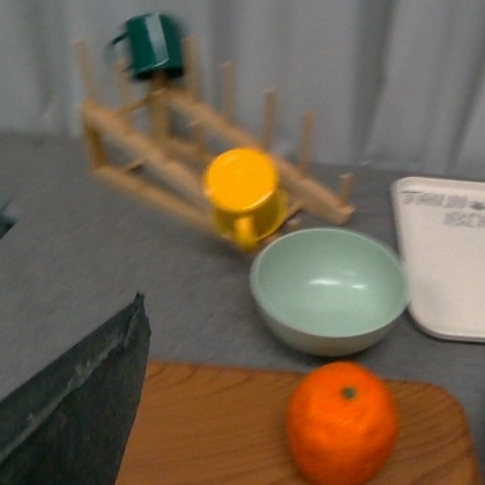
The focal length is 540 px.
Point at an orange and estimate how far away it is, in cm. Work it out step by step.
Pixel: (341, 412)
Edge pixels: (287, 426), (397, 426)
Size in pixels = 397 - 287 = 110 px
True size: about 7.1 cm
Depth = focal length * true size / size in pixels = 540 * 7.1 / 110 = 34.9 cm
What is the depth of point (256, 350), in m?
0.466
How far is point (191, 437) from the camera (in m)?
0.385
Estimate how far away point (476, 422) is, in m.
0.422
